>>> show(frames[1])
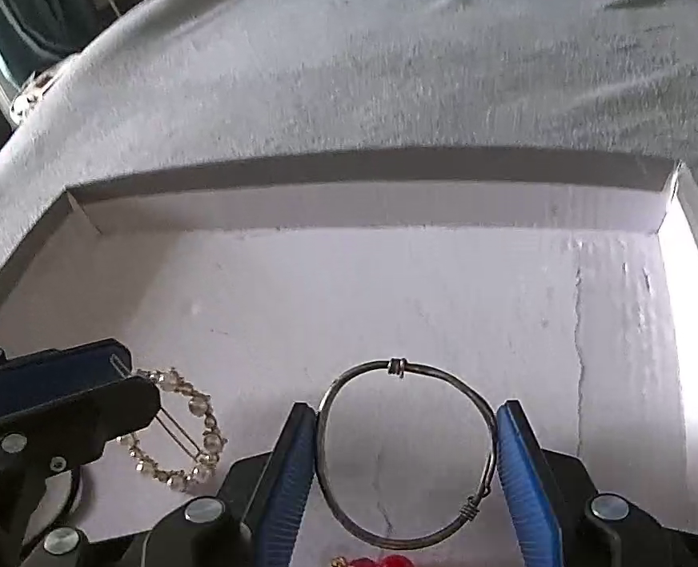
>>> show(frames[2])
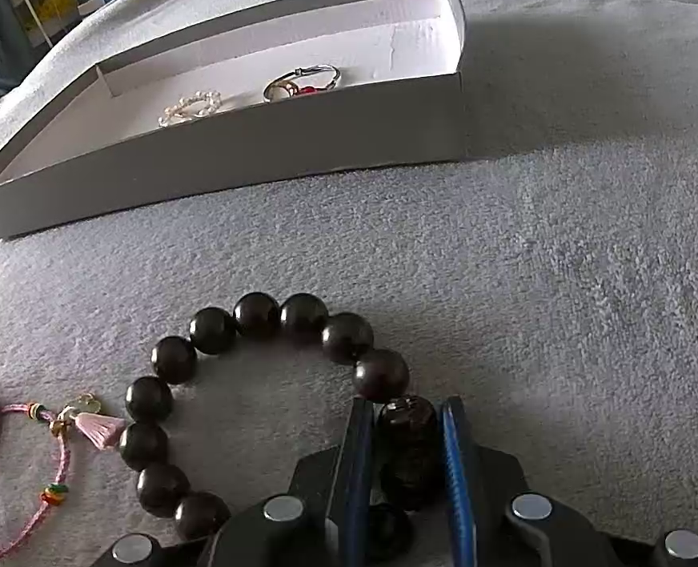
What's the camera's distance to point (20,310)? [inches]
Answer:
7.7
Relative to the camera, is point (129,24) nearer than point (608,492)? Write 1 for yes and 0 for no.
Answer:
0
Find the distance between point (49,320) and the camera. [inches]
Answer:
7.2
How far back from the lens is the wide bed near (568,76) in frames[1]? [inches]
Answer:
10.1
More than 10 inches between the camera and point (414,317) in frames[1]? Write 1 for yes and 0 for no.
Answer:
0
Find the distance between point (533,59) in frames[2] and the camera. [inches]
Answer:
9.7
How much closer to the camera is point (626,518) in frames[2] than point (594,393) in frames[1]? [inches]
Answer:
1.7
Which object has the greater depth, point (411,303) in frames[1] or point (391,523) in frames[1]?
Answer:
point (411,303) in frames[1]
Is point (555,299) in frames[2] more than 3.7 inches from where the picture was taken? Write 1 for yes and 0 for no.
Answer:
1
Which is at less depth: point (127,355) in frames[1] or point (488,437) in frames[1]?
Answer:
point (488,437) in frames[1]
